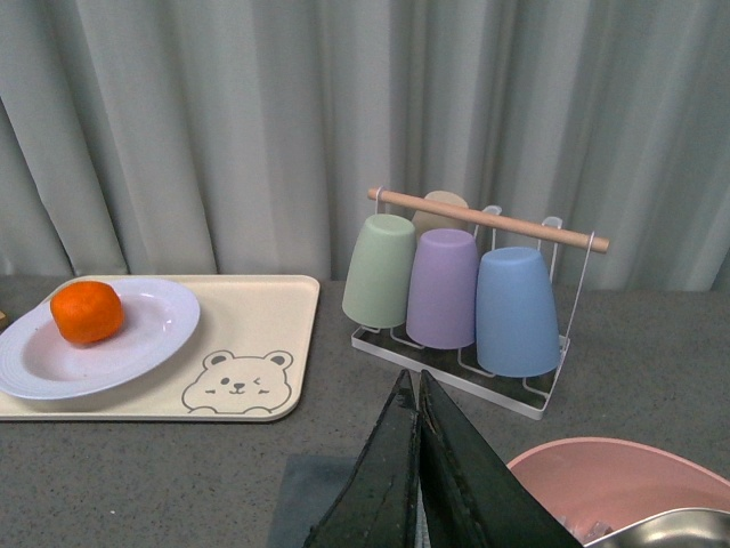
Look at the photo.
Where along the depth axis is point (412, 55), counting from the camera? roughly 57.1 cm
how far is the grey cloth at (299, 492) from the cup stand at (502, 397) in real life roughly 22.3 cm
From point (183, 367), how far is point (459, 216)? roughly 35.6 cm
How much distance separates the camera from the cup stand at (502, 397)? roughly 46.7 cm
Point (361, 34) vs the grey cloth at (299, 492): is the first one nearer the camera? nope
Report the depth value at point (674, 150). roughly 59.3 cm
